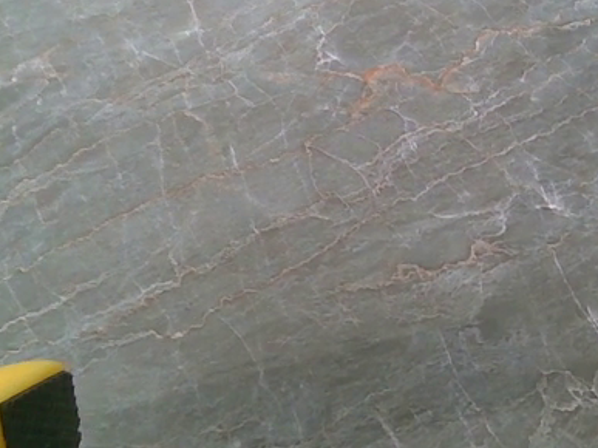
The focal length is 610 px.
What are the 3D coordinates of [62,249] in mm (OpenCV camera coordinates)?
(-74, 7, 202)

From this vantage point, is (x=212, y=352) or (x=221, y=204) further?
(x=221, y=204)

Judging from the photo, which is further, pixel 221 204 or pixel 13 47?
pixel 13 47

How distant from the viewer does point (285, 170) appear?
205 millimetres

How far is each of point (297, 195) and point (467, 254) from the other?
58 millimetres

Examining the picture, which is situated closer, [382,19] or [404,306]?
[404,306]

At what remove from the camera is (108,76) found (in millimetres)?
244

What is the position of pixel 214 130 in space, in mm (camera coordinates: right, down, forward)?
(-30, -34, 220)

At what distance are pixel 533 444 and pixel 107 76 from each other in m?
0.199

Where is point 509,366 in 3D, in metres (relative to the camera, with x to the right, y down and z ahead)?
(0.055, 0.037, 0.157)

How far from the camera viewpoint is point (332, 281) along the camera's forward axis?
179mm

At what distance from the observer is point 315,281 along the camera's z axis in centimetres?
18.0

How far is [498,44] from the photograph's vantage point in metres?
0.222

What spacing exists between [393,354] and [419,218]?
1.73 inches

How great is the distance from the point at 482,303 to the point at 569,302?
0.079ft

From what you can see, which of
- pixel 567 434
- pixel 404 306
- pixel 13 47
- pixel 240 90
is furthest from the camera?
pixel 13 47

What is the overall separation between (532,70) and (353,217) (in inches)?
3.57

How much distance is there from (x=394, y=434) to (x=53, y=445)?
0.085 m

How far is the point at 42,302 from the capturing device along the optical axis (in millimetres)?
192

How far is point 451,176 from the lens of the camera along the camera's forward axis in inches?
7.57

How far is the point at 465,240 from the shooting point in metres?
0.179

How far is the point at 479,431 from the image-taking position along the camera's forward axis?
0.494 feet

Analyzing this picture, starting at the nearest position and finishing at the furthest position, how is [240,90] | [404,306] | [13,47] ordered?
[404,306], [240,90], [13,47]
